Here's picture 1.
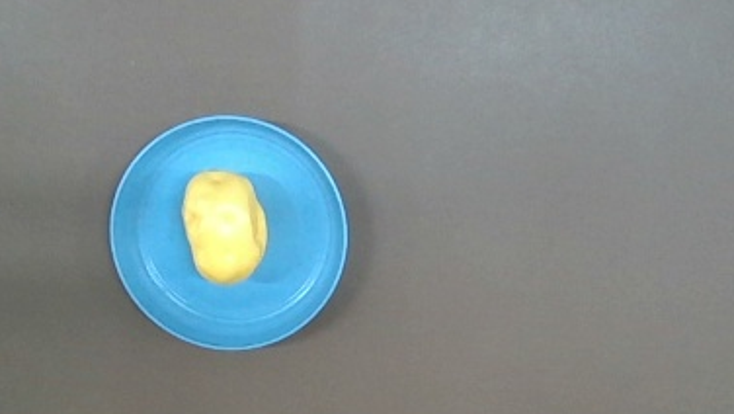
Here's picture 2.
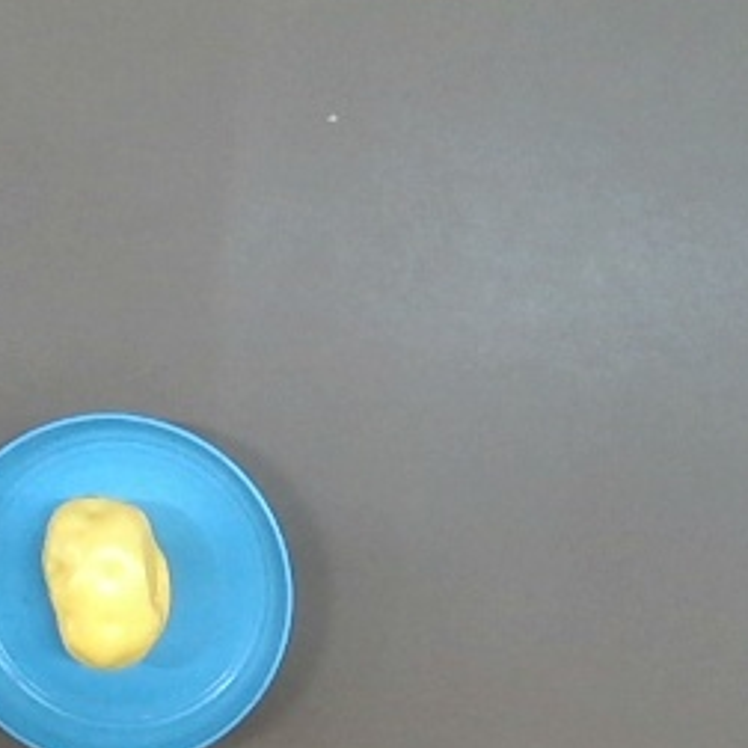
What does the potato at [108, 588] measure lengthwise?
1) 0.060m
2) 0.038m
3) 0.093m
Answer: 3)
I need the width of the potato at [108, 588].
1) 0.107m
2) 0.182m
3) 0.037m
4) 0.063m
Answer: 4)
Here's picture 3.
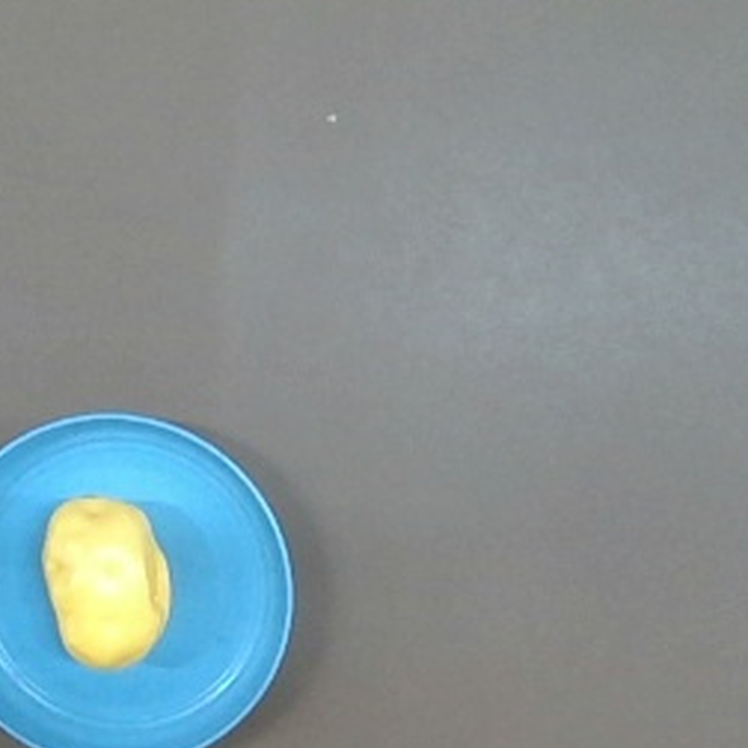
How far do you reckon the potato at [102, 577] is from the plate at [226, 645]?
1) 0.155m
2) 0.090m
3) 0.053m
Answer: 2)
